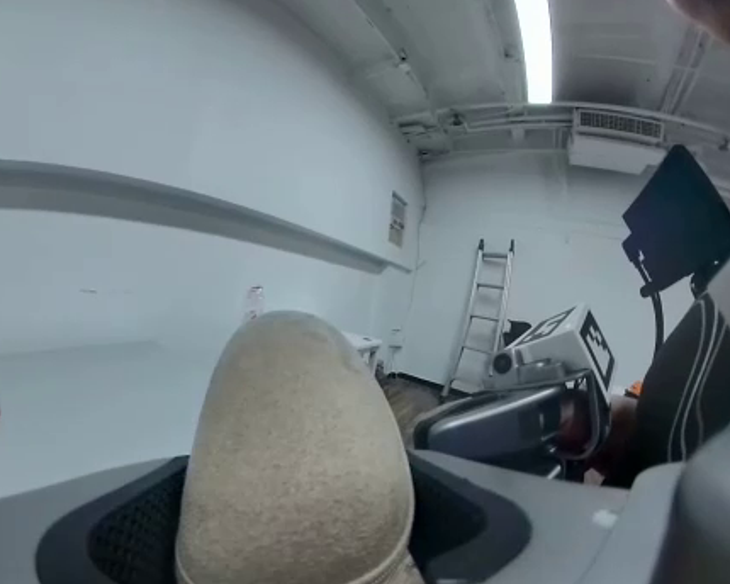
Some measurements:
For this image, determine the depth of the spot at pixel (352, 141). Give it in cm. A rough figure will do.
Roughly 204 centimeters.
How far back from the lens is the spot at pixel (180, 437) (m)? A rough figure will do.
Roughly 0.36 meters.
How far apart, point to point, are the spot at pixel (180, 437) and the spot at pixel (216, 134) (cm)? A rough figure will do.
Roughly 132 centimeters.
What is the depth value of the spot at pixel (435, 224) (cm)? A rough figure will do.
Roughly 342 centimeters.
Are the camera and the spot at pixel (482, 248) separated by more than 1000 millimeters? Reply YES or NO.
YES.
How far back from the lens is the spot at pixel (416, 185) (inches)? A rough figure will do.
Roughly 129 inches.
